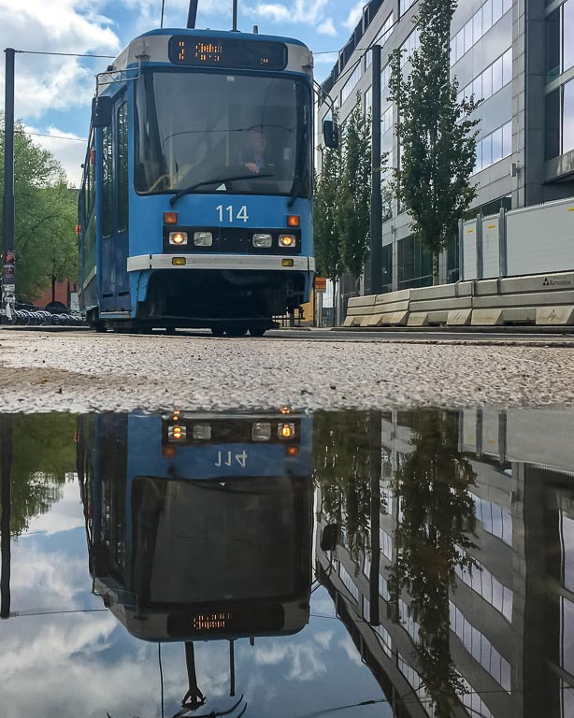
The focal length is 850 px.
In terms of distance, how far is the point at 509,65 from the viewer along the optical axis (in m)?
28.2

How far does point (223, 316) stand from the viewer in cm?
1153

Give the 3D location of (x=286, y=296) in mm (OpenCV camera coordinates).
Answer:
(-7, -833, 11320)

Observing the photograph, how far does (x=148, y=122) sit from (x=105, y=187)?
176cm

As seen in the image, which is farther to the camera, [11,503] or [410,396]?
[410,396]

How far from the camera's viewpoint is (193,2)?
1310 cm

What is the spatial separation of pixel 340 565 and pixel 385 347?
7.04 meters

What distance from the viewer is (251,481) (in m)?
1.94

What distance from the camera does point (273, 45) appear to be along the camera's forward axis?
10987 millimetres

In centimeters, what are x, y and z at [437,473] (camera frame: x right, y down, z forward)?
(36, 28, 208)

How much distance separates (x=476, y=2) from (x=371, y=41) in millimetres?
17733

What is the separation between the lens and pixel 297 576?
1.27 metres

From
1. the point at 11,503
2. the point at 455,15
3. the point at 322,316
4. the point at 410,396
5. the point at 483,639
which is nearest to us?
the point at 483,639

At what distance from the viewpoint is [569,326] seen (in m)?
14.9

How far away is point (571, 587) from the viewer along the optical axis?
47.6 inches

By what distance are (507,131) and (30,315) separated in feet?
113

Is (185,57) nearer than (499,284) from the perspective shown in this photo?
Yes

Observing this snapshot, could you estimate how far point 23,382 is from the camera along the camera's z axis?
429 centimetres

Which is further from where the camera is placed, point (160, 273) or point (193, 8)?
point (193, 8)

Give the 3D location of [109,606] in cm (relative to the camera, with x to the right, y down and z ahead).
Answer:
(-24, 33, 114)

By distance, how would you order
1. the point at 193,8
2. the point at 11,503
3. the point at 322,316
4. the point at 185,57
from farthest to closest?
the point at 322,316 → the point at 193,8 → the point at 185,57 → the point at 11,503

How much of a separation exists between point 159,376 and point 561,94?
24.6 meters

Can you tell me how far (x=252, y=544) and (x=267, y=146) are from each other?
10056 mm
